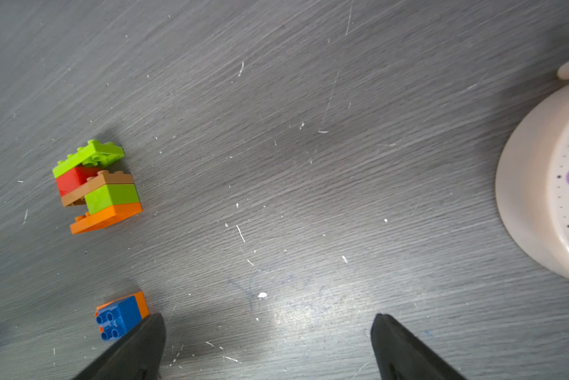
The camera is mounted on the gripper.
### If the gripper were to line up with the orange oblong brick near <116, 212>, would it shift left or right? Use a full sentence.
To grasp the orange oblong brick near <116, 212>, the jaws have to slide left.

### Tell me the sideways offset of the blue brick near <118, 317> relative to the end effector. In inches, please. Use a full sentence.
Lining my fingers up with the blue brick near <118, 317> takes a sideways move of 6.2 inches left.

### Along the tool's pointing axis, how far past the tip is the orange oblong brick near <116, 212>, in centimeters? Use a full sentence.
For the fingertips to be even with the orange oblong brick near <116, 212>, the arm must advance 11.9 centimeters.

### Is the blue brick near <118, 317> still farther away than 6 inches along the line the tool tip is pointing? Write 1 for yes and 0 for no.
0

